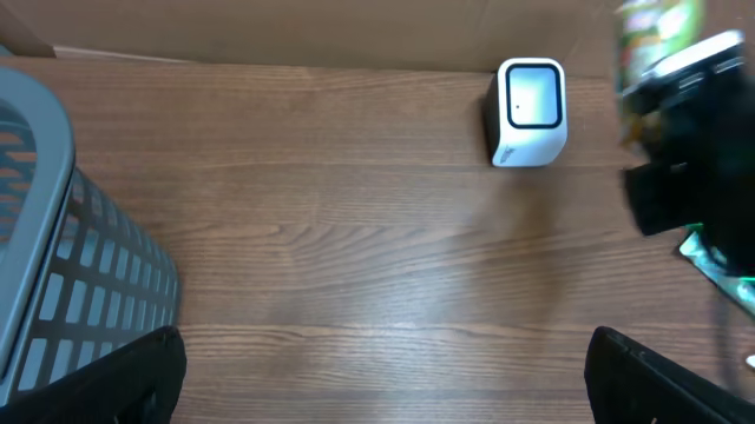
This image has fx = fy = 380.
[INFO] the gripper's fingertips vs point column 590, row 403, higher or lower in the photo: higher
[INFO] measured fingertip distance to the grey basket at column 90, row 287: 25.7 cm
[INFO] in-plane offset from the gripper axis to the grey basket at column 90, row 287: left: 19.8 cm, down: 8.8 cm
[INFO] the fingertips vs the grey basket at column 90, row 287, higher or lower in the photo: lower
